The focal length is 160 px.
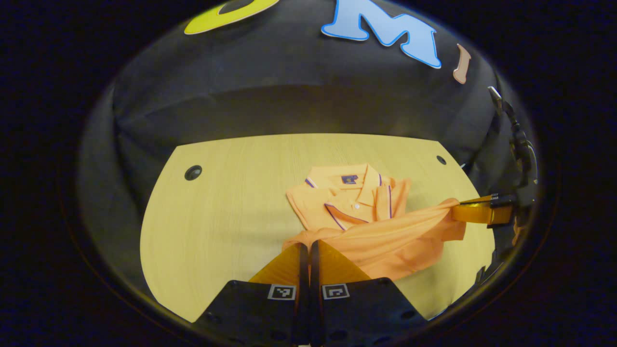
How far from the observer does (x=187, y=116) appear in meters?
0.346

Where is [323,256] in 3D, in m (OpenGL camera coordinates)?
(0.012, -0.074, -0.111)

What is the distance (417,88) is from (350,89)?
0.261m

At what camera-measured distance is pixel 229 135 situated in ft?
1.472

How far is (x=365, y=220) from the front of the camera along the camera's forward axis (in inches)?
11.99

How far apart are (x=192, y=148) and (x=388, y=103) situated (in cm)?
69.5

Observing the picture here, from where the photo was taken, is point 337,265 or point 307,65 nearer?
point 337,265

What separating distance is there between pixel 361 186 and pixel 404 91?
0.395m

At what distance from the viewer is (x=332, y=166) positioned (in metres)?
0.407

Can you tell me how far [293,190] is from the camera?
0.347 m

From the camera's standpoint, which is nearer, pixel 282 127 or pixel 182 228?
pixel 182 228

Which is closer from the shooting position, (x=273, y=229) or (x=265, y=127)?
(x=273, y=229)

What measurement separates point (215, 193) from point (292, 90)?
37.1cm

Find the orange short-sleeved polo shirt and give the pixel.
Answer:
(371,226)

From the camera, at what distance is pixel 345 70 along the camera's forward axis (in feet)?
1.041

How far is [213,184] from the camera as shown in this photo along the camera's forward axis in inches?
13.66

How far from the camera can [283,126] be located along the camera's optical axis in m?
0.460

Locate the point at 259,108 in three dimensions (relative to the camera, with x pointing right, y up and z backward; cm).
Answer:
(-14.5, 22.7, -39.4)
